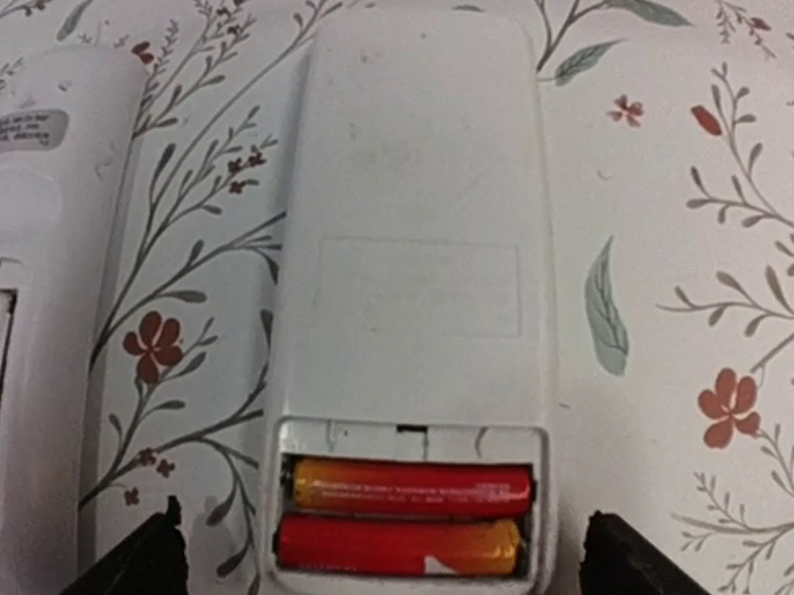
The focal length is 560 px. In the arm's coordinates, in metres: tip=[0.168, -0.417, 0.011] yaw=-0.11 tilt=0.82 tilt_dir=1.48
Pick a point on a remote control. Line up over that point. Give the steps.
Remote control: pixel (413, 258)
Where the gripper would land: (384, 548)
Gap right in the image ≈ 0.005 m
Gap up in the image ≈ 0.053 m
Image right, in the arm's axes = (cos(yaw), sin(yaw)) = (cos(-0.11), sin(-0.11)) = (0.994, -0.110)
Image up, in the arm's axes = (-sin(yaw), cos(yaw)) = (0.110, 0.994)
Move = gap right · image right + gap up · image up = 0.005 · (0.994, -0.110) + 0.053 · (0.110, 0.994) = (0.011, 0.052) m
Target = tip + move = (0.168, -0.417) + (0.011, 0.052) = (0.179, -0.365) m
Length of the move = √(0.011² + 0.052²) = 0.053 m
Lined up to begin with (within 0.02 m)? 0.053 ≥ 0.02, so no
